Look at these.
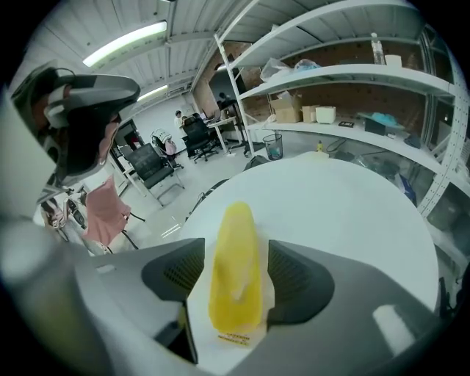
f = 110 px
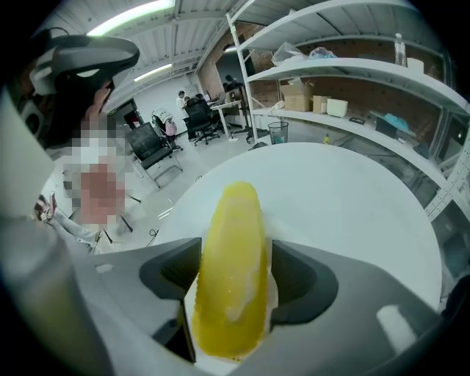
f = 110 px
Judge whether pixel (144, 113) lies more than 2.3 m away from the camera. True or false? true
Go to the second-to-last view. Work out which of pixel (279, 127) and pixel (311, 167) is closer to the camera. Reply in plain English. Looks like pixel (311, 167).
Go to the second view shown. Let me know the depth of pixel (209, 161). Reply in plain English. I'd say 1.736 m.
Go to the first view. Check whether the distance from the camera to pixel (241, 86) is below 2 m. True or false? true
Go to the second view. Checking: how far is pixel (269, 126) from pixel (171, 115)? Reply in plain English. Around 2.219 m.
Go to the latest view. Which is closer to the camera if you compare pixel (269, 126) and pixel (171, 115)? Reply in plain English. Pixel (269, 126) is closer to the camera.
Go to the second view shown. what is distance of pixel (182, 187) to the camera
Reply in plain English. Depth: 1.404 m.
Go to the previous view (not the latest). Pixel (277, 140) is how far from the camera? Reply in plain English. Pixel (277, 140) sits about 1.107 m away.
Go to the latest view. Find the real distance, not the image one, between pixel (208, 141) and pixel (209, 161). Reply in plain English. I'd say 1.032 m.
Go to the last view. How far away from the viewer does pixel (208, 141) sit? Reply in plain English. Its depth is about 2.490 m.
